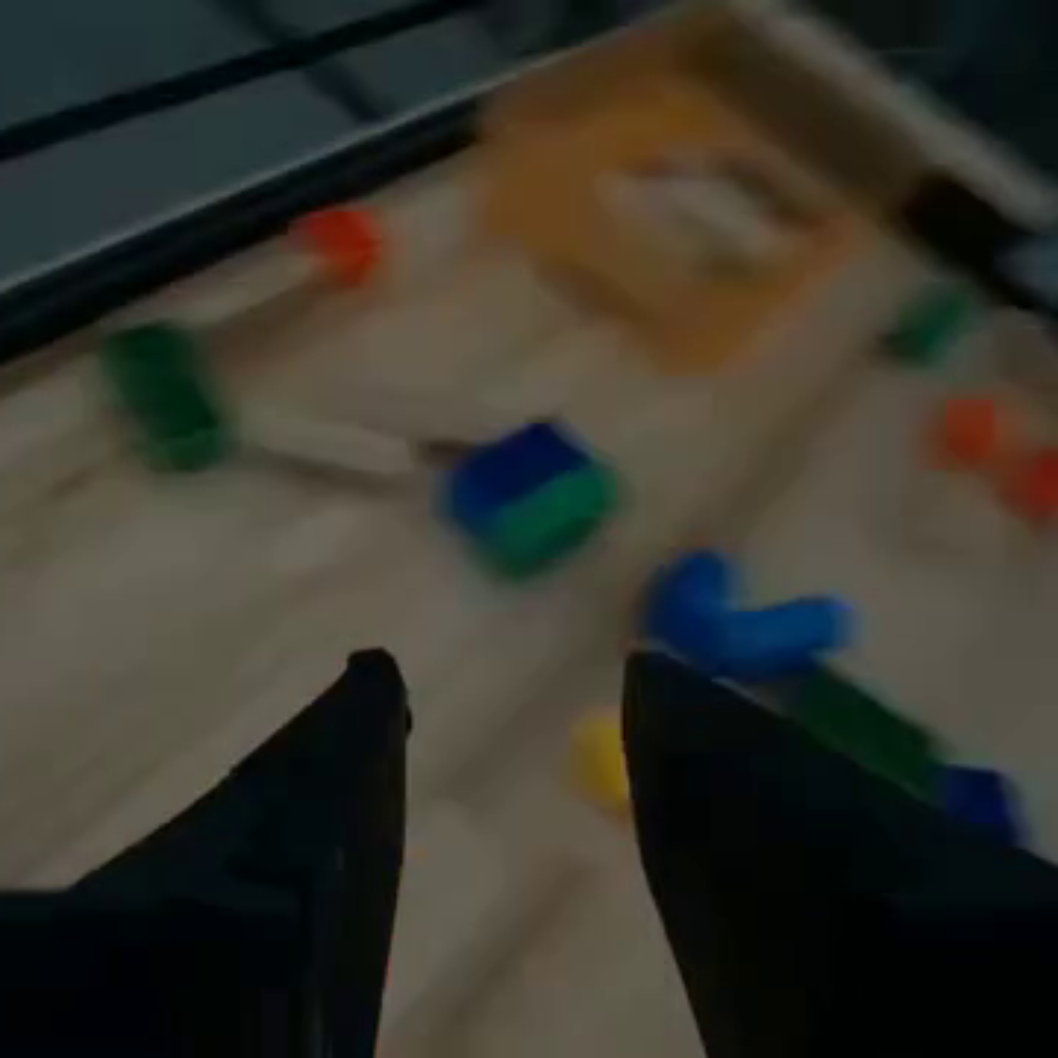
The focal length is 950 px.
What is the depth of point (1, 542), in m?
0.359
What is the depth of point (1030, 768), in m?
0.434
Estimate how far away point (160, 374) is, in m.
0.391
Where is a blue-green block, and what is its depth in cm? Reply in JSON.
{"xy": [524, 492], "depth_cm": 40.6}
